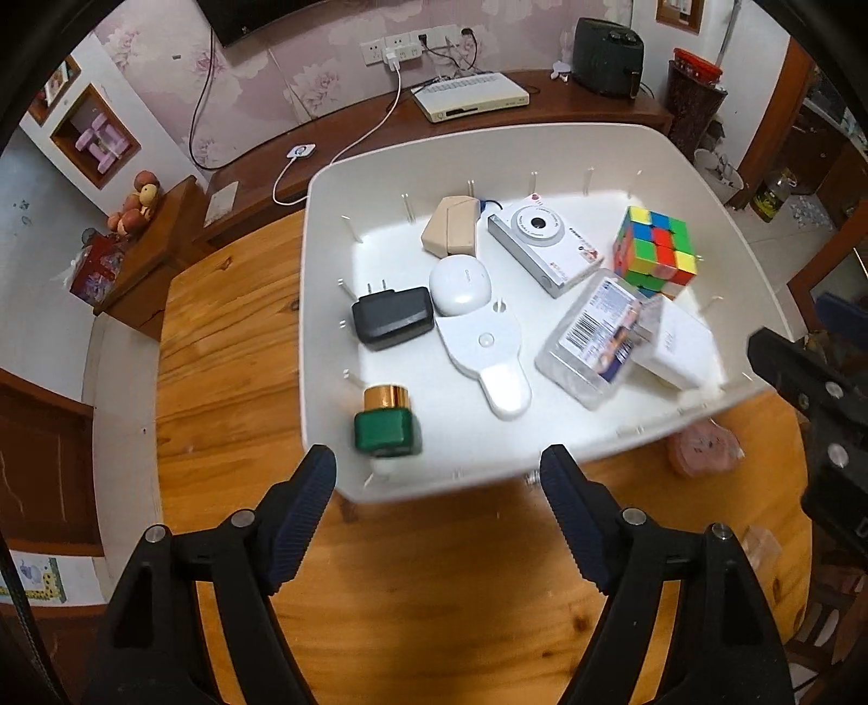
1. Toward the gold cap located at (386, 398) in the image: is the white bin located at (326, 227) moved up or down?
down
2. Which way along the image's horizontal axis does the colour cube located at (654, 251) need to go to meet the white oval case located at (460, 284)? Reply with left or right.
left
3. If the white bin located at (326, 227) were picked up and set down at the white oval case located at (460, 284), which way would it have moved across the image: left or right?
right
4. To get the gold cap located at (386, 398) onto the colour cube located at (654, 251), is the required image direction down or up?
up
